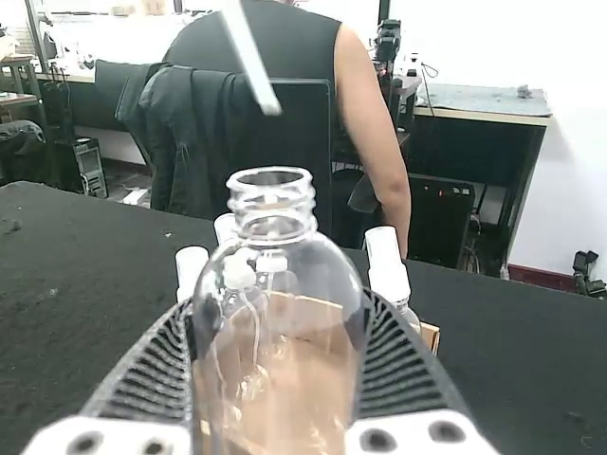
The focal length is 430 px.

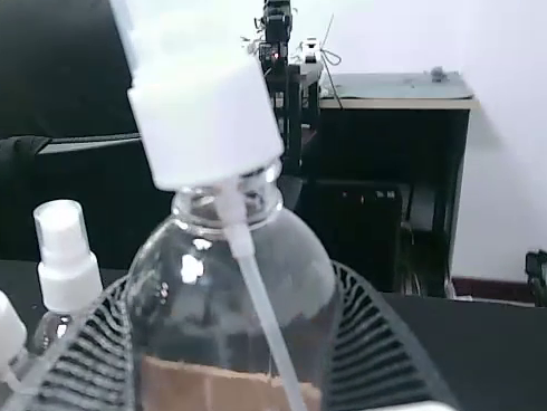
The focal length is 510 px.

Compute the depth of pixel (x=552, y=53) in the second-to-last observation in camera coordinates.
Its depth is about 1529 mm.

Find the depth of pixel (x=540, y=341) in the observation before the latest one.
The camera is 368 mm from pixel (x=540, y=341) in the observation before the latest one.

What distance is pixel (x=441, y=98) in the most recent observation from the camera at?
1490 mm from the camera.

